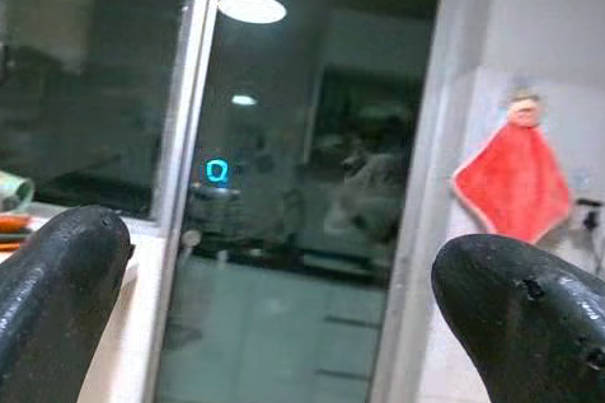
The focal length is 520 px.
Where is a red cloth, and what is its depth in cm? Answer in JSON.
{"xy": [512, 209], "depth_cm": 99.8}
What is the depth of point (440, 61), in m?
1.14
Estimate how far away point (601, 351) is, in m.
0.06
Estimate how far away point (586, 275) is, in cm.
7.5
